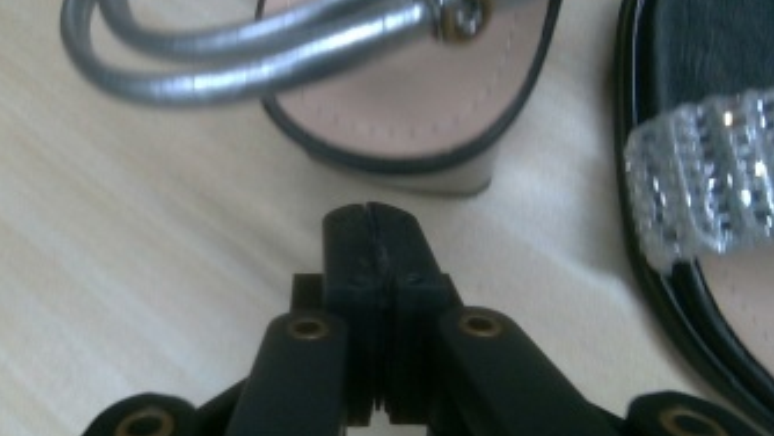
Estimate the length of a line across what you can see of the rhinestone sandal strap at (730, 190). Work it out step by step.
Real size ≈ 3.0 cm
Opposite edges: (710, 99), (742, 246)
Size in pixels = √((742 − 710)² + (246 − 99)²) = 150 px
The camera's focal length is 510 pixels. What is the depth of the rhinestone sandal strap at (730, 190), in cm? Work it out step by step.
Depth = focal length × real size / size in pixels = 510 × 3.0 / 150 = 10.2 cm
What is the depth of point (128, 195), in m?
0.15
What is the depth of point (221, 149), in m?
0.15
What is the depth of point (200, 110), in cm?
14.9
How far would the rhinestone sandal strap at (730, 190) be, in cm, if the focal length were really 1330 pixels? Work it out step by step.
Depth = focal length × real size / size in pixels = 1330 × 3.0 / 150 = 26.6 cm
